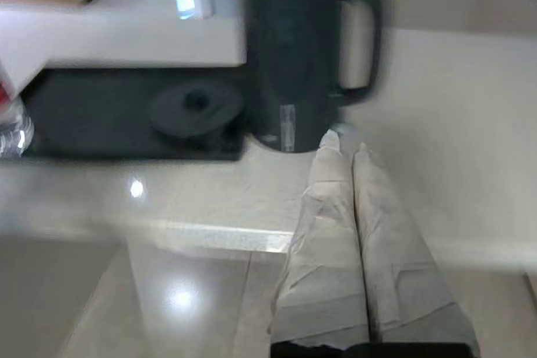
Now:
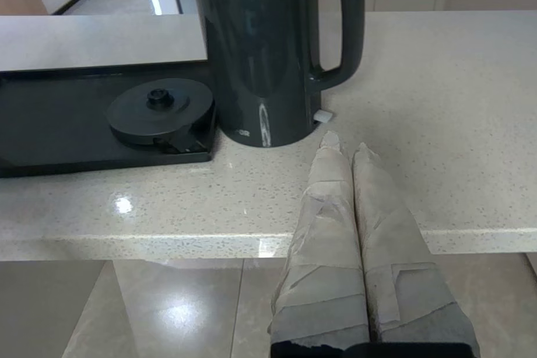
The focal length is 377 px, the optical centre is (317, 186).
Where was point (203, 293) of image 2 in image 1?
[211, 281]
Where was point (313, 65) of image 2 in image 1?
[338, 82]
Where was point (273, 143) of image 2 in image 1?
[296, 149]
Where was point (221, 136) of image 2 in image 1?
[250, 139]
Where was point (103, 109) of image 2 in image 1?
[143, 105]
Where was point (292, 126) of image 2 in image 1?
[314, 135]
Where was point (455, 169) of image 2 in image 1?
[460, 187]
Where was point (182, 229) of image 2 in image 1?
[210, 221]
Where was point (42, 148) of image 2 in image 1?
[88, 137]
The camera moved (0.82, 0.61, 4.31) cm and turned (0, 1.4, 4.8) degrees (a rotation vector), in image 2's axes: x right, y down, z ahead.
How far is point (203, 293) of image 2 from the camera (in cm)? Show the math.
In image 1: (211, 281)
Lens distortion: small
Without the rotation = (211, 281) rotated by (0, -1.4, -4.8) degrees = (209, 291)
Parallax in x = 209 - 203 = 6 px, too small to triangulate
Depth ~ 122.4 cm
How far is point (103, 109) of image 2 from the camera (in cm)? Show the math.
In image 1: (143, 105)
Lens distortion: small
Without the rotation = (143, 105) rotated by (0, -1.4, -4.8) degrees = (125, 119)
Parallax in x = 125 - 103 = 22 px
Pixels from centre = 125 - 317 = -192 px
Depth = (focal length * move right - pixels from centre * move ahead) / parallax = (377 * 0.82 - (-192) * 4.31) / 22 = (309.14 - (-827.52)) / 22 = 1136.66 / 22 = 51.7 cm
